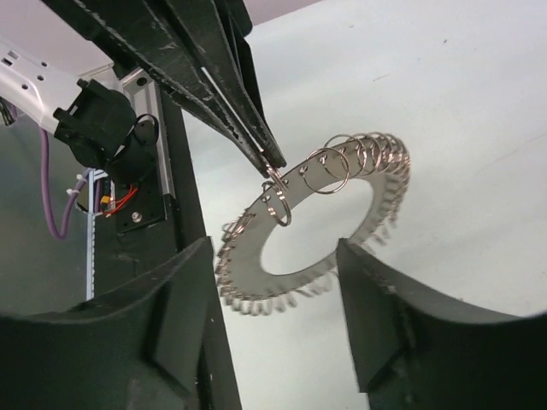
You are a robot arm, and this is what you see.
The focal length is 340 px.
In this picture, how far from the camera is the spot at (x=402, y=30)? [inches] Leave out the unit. 21
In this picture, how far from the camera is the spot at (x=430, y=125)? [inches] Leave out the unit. 18
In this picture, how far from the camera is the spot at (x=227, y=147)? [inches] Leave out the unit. 20
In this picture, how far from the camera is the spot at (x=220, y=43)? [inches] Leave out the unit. 5
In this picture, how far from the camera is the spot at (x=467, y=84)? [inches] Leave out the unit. 18
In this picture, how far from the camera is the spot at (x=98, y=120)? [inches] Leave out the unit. 15
